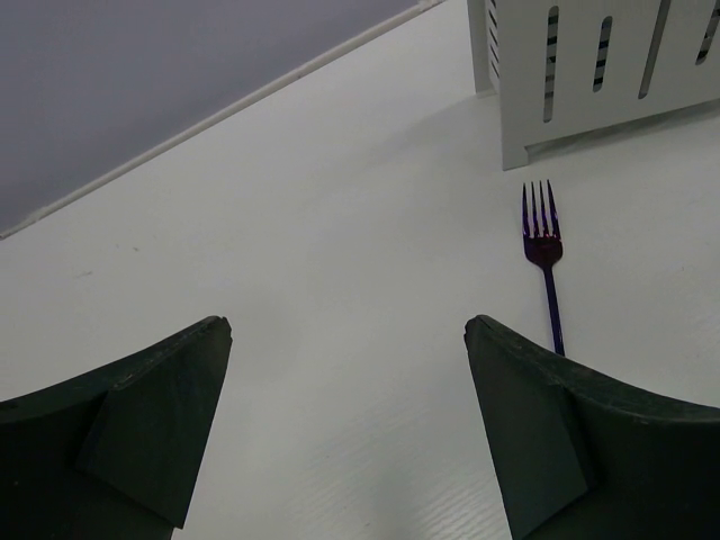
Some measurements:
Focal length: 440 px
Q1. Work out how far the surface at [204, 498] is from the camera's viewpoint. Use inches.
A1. ~10.1 in

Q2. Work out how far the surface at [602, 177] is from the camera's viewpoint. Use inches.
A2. ~12.3 in

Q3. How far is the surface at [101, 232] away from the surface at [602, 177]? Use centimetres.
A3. ~45.7 cm

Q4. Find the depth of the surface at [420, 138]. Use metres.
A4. ~0.391 m

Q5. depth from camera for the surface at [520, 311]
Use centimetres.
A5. ~27.1 cm

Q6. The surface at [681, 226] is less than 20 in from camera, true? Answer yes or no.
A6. yes

